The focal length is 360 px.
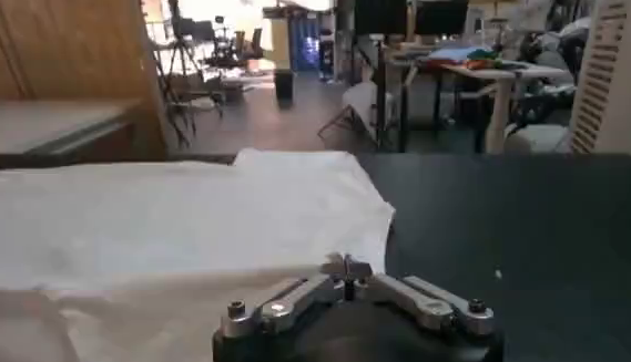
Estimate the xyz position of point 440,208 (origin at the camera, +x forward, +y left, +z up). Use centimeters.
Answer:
(44.1, -15.5, -3.4)

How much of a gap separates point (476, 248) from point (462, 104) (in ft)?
12.625

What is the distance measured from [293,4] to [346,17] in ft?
13.203

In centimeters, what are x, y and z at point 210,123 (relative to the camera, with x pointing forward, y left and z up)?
(424.9, 122.5, 67.1)

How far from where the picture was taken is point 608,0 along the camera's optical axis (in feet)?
3.559

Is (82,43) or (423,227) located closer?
(423,227)

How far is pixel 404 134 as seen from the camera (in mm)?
2283

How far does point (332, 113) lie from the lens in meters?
4.345

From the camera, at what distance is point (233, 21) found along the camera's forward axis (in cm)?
623.8

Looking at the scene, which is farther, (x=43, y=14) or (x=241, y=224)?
(x=43, y=14)

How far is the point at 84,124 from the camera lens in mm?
973

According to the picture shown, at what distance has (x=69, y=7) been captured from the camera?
126.7cm

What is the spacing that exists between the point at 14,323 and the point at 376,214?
1.094ft

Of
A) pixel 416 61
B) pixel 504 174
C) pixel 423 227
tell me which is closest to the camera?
pixel 423 227

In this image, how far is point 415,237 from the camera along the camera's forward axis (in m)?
0.389

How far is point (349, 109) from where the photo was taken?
3845 mm

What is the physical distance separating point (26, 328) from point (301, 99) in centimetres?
508.4

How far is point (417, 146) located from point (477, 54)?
4.798 ft

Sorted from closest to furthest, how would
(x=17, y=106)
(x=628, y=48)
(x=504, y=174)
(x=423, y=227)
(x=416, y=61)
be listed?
(x=423, y=227)
(x=504, y=174)
(x=628, y=48)
(x=17, y=106)
(x=416, y=61)

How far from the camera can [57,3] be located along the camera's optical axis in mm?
1268

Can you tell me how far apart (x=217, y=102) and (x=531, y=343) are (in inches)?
205.03

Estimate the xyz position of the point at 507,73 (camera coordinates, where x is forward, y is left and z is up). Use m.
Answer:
(1.404, -0.765, 0.428)

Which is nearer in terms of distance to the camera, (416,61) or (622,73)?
(622,73)
